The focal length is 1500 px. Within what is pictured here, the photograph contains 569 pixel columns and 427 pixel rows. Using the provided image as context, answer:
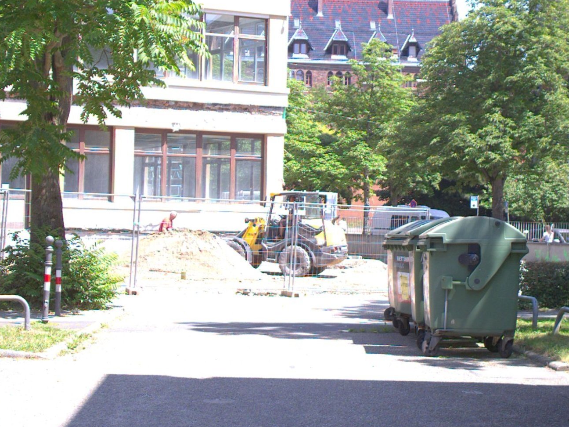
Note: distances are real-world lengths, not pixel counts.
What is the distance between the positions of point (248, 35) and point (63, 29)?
33.6m

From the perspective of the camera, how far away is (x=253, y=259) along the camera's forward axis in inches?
1637

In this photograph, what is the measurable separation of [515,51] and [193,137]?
15.2 meters

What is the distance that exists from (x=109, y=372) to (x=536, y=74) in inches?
1980

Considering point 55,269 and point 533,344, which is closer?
point 533,344

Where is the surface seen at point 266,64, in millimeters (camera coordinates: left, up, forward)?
(653, 5440, 55458)

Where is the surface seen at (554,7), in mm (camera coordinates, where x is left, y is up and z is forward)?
(-11032, 8351, 61646)

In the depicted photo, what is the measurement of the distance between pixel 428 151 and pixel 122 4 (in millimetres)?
43871

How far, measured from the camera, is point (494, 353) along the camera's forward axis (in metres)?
16.5

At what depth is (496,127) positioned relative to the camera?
6085cm

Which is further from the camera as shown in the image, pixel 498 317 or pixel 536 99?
pixel 536 99

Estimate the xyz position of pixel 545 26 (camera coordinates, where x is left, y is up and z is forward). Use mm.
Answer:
(-10896, 7762, 63138)

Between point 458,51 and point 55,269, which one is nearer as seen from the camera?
point 55,269

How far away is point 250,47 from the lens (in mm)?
53115

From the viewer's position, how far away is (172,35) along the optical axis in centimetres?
1995

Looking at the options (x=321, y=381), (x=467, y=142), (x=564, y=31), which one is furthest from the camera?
(x=564, y=31)

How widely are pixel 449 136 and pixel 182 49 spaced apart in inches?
1640

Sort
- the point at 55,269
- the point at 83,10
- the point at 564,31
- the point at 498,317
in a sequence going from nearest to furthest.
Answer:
the point at 498,317 → the point at 55,269 → the point at 83,10 → the point at 564,31

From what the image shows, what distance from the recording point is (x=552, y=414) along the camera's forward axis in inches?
440

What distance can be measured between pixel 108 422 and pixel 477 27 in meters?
52.4

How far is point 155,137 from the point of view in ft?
188

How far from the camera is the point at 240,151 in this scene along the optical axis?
175ft

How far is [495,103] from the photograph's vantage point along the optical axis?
62.0 m
